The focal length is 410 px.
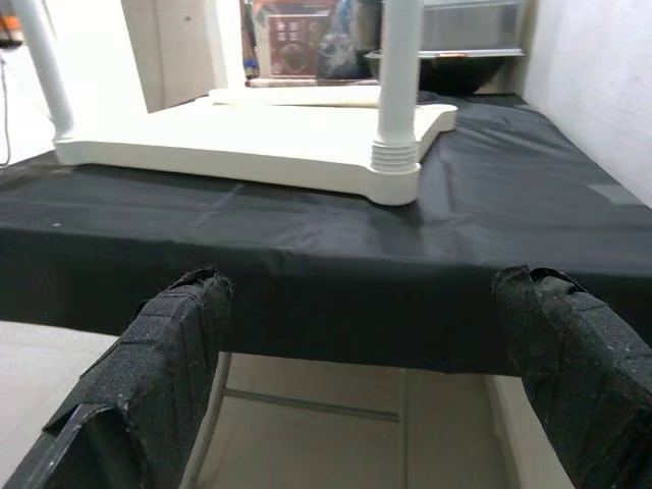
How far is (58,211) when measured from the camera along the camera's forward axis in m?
0.427

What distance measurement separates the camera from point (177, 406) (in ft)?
0.240

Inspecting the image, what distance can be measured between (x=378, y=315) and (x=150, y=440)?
0.273 metres

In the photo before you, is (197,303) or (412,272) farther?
(412,272)

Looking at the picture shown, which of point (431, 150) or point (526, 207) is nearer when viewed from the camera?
point (526, 207)

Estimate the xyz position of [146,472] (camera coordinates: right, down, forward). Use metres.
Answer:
(-0.028, 0.035, 0.063)

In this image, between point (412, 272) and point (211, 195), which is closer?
point (412, 272)

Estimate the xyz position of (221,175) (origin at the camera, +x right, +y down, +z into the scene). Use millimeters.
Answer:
(-126, -81, 500)

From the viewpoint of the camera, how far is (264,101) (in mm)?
770

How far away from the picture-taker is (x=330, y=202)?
1.405ft

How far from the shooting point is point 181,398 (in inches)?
2.94

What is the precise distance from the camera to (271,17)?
50.79 inches

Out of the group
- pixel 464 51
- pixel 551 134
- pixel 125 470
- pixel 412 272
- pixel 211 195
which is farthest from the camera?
pixel 464 51

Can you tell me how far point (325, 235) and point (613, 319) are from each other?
292 millimetres

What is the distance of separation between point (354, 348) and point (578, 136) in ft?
1.698

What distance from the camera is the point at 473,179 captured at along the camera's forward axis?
0.473 m

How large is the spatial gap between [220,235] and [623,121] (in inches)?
19.64

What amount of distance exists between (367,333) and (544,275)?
0.252 meters

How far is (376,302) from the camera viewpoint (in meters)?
0.325

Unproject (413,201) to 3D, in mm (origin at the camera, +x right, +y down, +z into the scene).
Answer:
(89, -42, 422)

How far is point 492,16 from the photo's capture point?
881 millimetres

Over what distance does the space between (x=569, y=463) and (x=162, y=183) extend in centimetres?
49.4

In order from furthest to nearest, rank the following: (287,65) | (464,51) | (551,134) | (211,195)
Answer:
(287,65) → (464,51) → (551,134) → (211,195)
